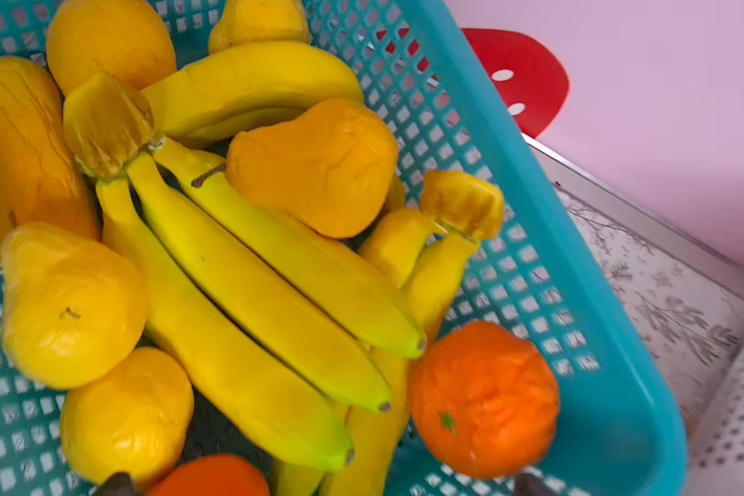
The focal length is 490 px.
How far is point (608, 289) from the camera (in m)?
0.217
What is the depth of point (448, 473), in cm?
25.0
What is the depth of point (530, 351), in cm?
22.7
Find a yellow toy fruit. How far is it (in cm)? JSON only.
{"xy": [124, 422], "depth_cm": 20.2}
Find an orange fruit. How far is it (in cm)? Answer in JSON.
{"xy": [483, 385], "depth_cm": 21.8}
